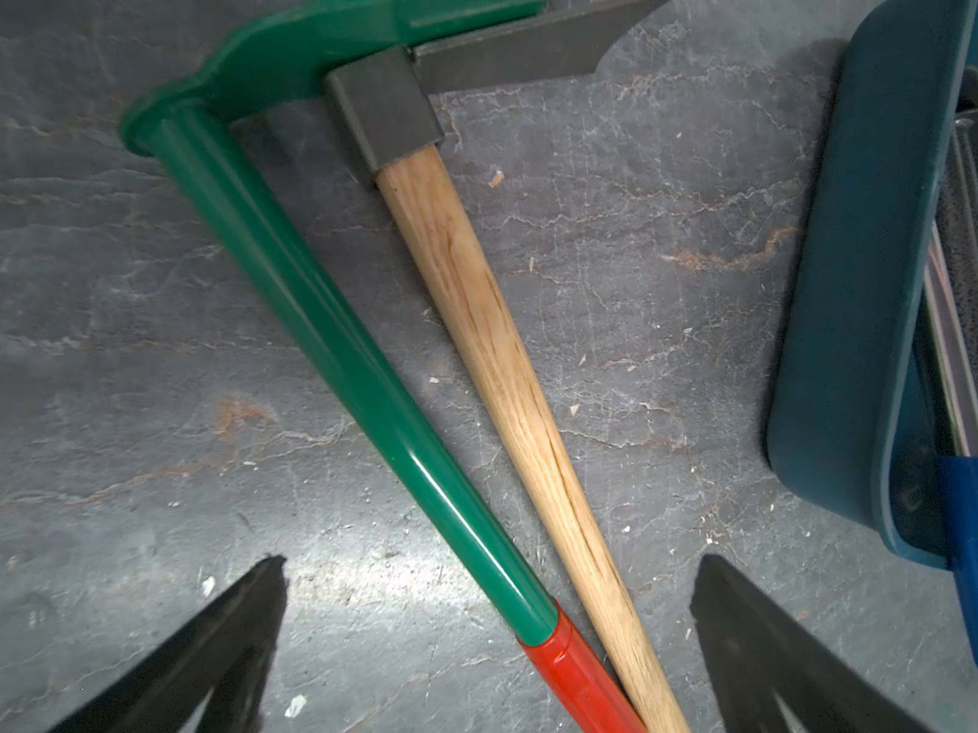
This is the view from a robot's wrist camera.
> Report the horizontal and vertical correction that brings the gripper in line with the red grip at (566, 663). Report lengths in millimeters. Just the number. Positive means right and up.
[+36, -113]
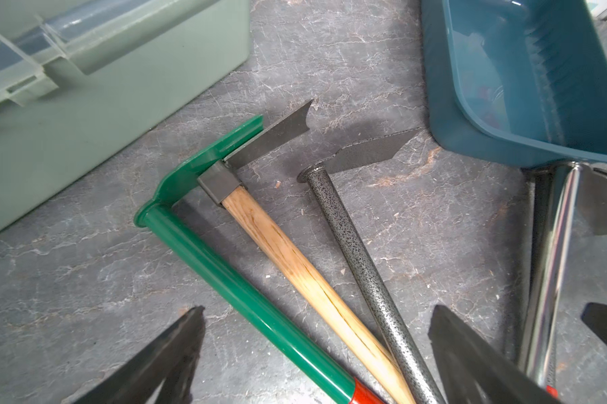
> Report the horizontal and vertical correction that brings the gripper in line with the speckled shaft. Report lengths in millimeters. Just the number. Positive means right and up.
[+71, -100]
